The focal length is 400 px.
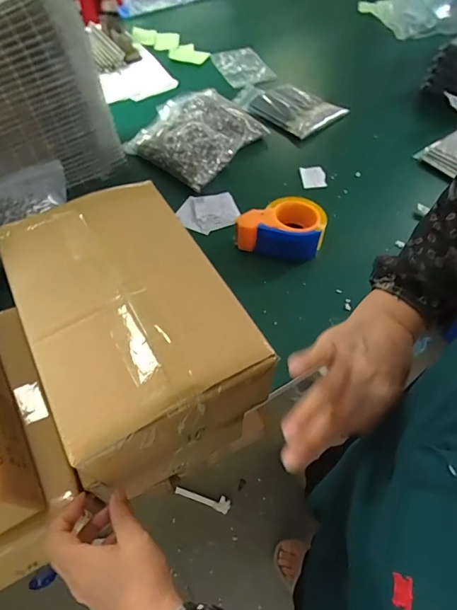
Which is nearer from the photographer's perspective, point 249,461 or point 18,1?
point 18,1

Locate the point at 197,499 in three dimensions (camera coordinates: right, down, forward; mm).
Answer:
(-87, 549, 1125)

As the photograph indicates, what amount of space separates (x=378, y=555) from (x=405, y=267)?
0.684 feet

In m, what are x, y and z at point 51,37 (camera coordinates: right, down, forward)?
(-0.265, -0.401, 0.600)

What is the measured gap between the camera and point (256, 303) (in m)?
0.62

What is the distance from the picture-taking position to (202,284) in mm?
368

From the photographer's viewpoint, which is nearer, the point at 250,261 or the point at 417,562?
the point at 417,562

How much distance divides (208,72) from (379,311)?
1007 millimetres

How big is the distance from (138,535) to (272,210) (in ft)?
1.63

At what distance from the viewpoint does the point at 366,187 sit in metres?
0.78

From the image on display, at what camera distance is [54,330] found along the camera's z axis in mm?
337

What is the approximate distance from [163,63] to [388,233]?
0.80 meters

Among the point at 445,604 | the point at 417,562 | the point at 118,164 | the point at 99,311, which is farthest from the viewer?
the point at 118,164

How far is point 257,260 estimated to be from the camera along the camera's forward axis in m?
0.67

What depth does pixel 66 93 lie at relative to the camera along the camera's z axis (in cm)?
66.7

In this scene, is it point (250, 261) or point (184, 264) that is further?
point (250, 261)

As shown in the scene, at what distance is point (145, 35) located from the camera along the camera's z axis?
118.1 centimetres

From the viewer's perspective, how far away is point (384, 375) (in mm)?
298

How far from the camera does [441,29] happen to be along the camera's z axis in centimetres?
121.3

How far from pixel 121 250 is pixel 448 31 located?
54.22 inches

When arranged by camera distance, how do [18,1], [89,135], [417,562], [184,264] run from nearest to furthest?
[417,562]
[184,264]
[18,1]
[89,135]

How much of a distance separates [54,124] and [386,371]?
26.82 inches

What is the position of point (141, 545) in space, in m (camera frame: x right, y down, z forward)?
(-0.069, 0.192, 0.319)
